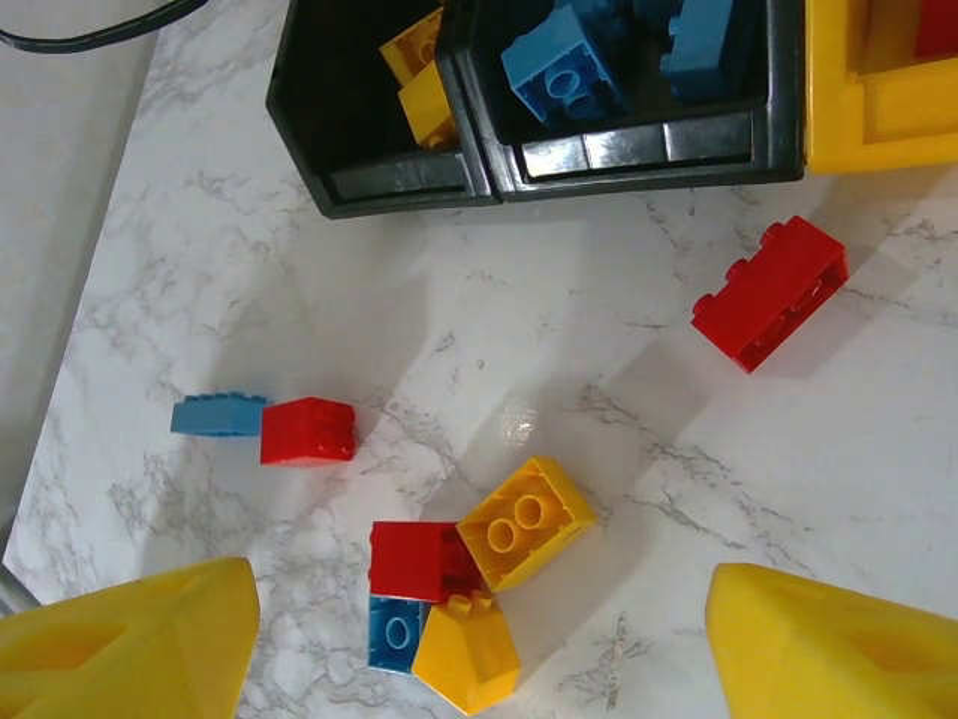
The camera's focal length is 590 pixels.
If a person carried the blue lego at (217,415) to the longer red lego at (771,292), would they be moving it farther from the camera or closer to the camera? Closer
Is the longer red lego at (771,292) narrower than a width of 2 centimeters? No
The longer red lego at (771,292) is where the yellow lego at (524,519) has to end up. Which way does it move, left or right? Right
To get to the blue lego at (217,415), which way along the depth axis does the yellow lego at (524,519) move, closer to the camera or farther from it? Farther
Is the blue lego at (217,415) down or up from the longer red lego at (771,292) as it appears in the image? Down
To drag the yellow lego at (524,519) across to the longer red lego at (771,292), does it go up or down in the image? Up
